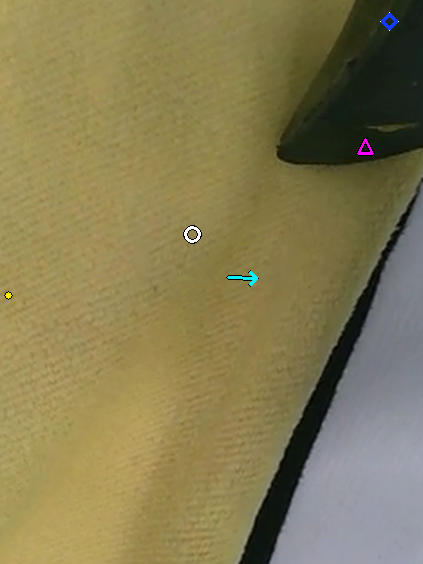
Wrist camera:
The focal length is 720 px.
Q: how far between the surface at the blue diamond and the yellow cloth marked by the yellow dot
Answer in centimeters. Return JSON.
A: {"answer_cm": 9.1}
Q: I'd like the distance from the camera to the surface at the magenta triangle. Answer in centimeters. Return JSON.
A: {"answer_cm": 14.1}
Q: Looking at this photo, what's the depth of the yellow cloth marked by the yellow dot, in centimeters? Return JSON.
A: {"answer_cm": 14.6}
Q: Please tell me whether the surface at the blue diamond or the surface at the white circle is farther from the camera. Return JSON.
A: {"answer": "surface at the white circle"}
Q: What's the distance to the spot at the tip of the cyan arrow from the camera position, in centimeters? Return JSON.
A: {"answer_cm": 15.7}
